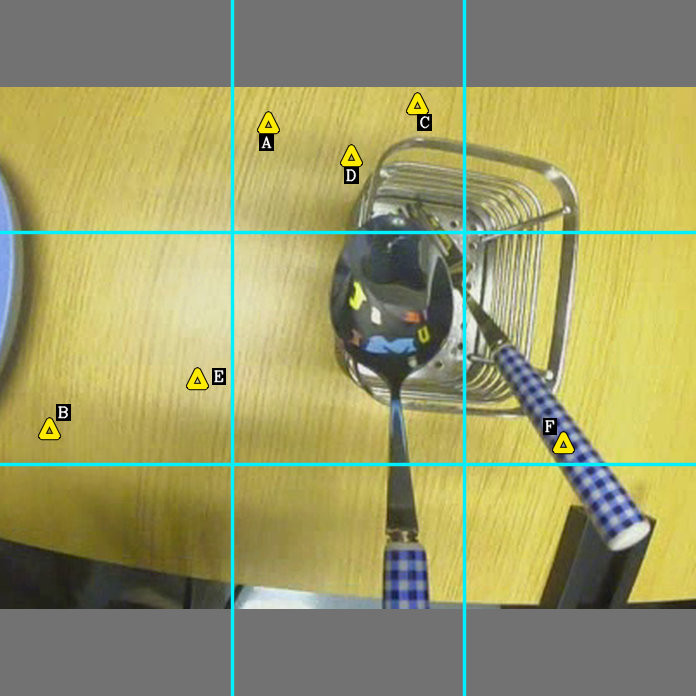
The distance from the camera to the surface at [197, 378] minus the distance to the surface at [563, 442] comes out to 4.8 inches.
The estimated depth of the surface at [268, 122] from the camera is 11.2 inches.
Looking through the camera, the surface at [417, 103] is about 11.3 inches away.
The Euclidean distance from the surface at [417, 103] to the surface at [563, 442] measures 9.0 inches.
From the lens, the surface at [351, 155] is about 11.2 inches away.
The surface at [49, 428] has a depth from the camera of 11.1 inches.
